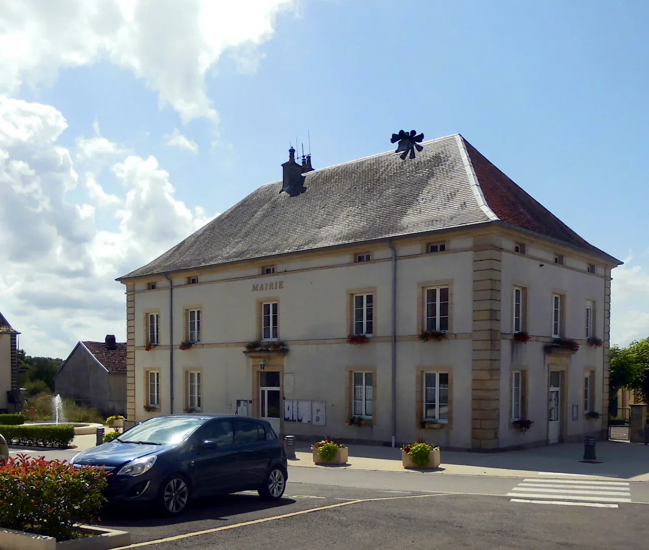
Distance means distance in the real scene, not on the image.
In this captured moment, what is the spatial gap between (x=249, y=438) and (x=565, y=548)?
17.3 feet

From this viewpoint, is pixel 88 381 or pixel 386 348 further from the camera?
pixel 88 381

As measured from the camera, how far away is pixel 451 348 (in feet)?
75.8

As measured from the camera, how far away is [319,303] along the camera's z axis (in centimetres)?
2686

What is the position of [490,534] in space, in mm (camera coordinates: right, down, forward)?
(2117, 3300, 9750)

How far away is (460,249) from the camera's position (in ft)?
75.3

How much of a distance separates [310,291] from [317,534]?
17985 mm

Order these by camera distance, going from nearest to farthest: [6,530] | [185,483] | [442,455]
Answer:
[6,530], [185,483], [442,455]

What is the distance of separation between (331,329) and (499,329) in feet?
20.8

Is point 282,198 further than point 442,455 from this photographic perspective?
Yes

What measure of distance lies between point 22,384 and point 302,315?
4656 centimetres

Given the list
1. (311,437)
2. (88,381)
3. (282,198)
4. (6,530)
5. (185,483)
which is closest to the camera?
(6,530)

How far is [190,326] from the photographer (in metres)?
32.6

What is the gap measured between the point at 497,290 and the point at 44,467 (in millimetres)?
16198

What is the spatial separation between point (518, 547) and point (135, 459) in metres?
5.17

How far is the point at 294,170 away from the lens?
33312 mm

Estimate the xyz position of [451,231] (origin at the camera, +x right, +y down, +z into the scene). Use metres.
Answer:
(3.78, -1.29, 22.86)

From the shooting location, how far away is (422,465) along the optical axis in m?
18.9

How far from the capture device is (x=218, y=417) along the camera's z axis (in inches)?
483

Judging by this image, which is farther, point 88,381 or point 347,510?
point 88,381

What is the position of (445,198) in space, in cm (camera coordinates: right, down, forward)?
(391, -248, 2484)

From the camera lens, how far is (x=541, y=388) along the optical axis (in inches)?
974

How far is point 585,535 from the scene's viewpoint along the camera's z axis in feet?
32.3
